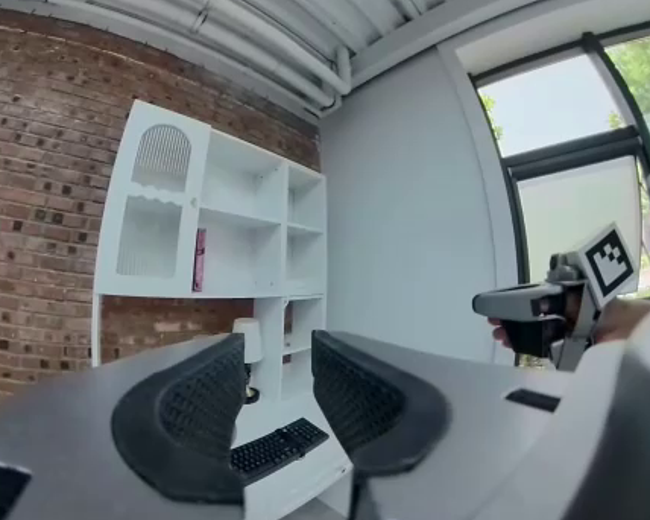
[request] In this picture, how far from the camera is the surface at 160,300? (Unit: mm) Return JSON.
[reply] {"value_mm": 838}
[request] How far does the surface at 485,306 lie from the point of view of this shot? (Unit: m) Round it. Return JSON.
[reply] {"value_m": 0.27}
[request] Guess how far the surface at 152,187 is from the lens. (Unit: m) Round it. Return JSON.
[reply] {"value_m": 0.56}
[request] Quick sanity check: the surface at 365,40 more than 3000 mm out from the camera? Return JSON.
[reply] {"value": false}
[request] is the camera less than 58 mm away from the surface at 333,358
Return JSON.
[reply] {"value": false}
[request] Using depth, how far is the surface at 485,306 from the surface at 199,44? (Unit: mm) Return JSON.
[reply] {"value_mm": 1538}
